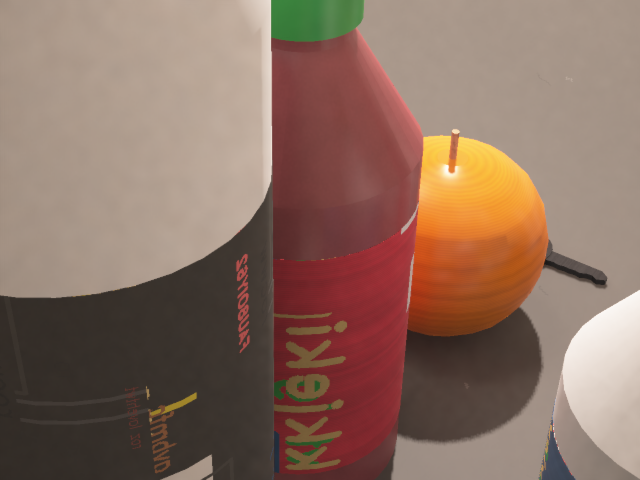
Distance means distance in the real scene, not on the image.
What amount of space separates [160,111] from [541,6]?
0.47 m

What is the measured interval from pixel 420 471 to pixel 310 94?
0.14 m

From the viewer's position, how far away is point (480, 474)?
0.35 meters

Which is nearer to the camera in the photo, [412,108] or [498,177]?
[498,177]

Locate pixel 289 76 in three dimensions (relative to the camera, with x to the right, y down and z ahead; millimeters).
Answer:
(-7, -39, 270)

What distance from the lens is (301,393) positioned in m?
0.31

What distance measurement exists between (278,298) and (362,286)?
2.2cm

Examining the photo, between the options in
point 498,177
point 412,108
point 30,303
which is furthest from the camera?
point 412,108

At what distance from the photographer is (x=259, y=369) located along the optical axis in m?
0.23

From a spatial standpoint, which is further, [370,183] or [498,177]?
[498,177]

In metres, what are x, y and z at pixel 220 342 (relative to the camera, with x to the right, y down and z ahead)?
(-0.019, 0.019, 0.212)

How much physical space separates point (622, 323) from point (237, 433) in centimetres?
8.4

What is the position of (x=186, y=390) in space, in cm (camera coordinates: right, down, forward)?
(-2.5, 2.8, 21.2)

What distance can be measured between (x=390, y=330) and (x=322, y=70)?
0.267 ft

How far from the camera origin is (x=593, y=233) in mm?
452

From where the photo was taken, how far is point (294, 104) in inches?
10.64

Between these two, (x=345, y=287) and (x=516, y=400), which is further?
(x=516, y=400)

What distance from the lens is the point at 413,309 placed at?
0.37m

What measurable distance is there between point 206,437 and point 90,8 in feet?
0.31

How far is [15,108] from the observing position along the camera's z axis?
165 mm

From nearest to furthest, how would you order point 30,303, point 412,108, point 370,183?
point 30,303 → point 370,183 → point 412,108

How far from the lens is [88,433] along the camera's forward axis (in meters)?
0.21

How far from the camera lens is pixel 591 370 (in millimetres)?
239
